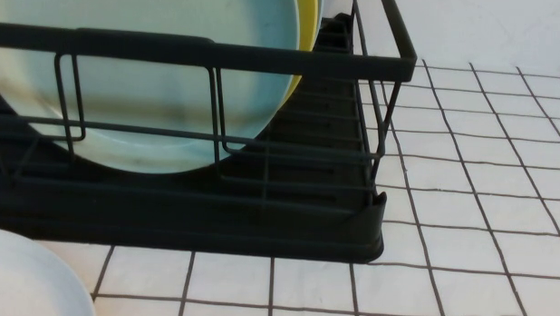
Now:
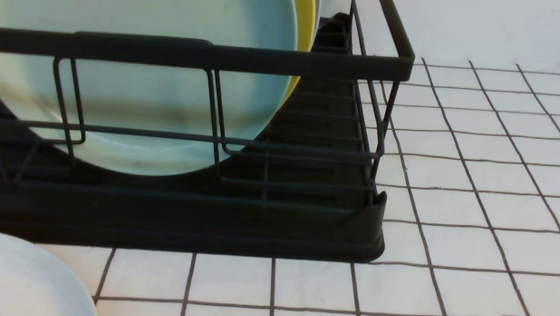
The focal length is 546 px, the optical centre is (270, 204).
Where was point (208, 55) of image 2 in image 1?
[210, 54]
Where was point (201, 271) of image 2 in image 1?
[200, 269]
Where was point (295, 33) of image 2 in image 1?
[297, 32]
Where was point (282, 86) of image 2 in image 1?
[283, 86]
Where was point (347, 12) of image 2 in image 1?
[348, 12]
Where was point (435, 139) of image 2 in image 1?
[435, 141]
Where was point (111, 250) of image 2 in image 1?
[110, 247]
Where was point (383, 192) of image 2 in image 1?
[383, 193]
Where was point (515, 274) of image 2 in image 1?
[513, 277]
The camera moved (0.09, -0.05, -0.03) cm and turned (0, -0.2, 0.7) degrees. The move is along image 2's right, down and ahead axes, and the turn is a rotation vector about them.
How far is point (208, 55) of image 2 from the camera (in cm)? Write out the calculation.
Match in image 1: (210, 54)
Lens distortion: small
With the camera's turn undone = (210, 54) rotated by (0, 0.2, -0.7) degrees = (210, 55)
Disparity in x = 210 - 208 = 2 px, too small to triangulate
Depth ≈ 24.3 cm
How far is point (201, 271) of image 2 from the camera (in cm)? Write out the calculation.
Match in image 1: (200, 269)
Lens distortion: small
With the camera's turn undone = (200, 269) rotated by (0, 0.2, -0.7) degrees = (203, 270)
Disparity in x = 203 - 201 = 2 px, too small to triangulate
Depth ≈ 29.0 cm
